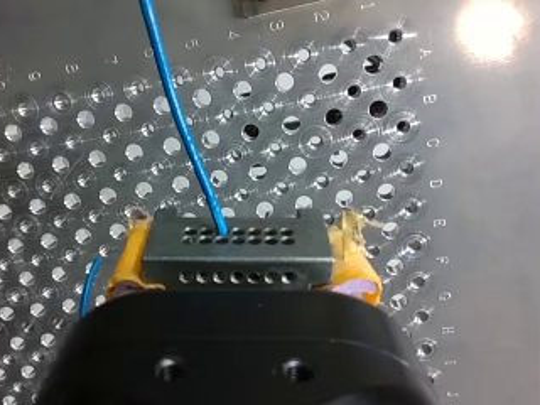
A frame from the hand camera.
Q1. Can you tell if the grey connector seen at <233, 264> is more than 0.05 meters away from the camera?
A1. yes

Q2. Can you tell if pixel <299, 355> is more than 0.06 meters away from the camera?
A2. yes

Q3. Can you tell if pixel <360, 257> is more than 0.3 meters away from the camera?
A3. no

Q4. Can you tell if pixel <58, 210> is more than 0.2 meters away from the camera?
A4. yes

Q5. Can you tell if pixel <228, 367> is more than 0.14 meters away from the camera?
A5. no

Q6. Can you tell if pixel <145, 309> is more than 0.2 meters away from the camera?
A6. no

